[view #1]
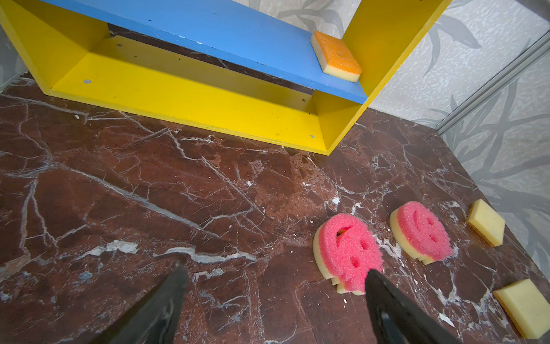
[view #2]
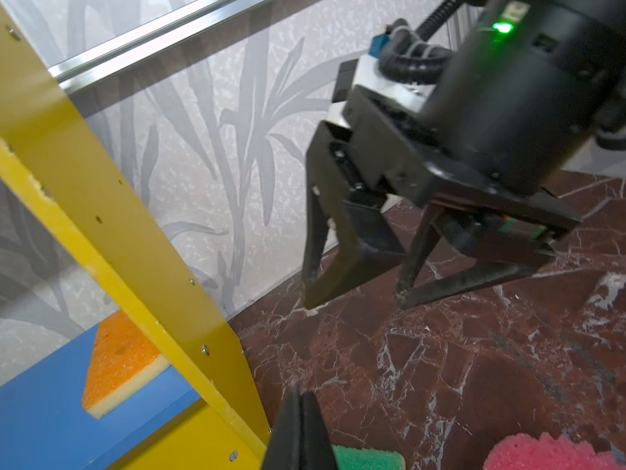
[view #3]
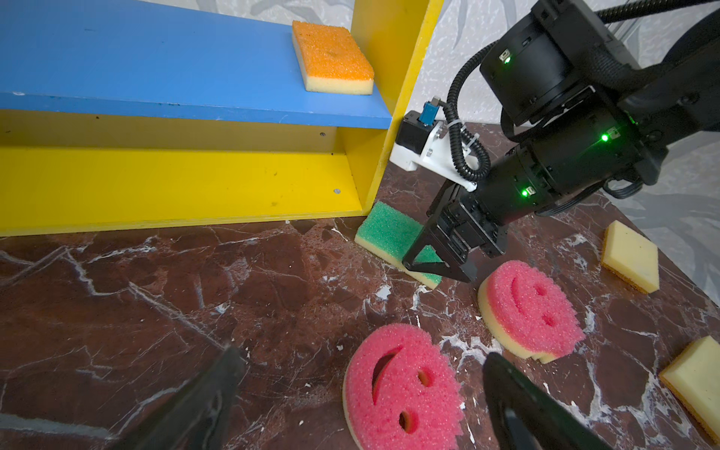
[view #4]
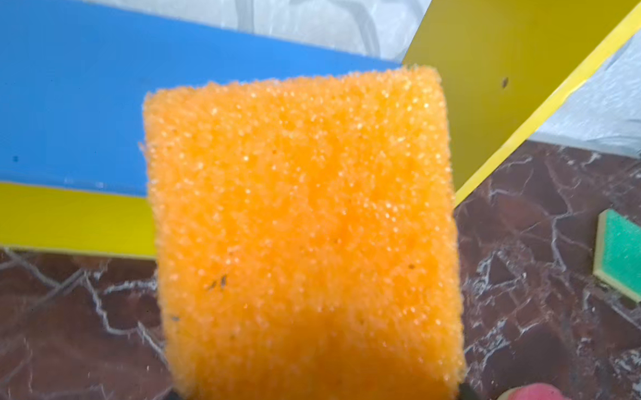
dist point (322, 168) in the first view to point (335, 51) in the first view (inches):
8
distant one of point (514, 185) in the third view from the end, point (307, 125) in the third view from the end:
point (307, 125) in the third view from the end
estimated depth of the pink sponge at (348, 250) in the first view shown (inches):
11
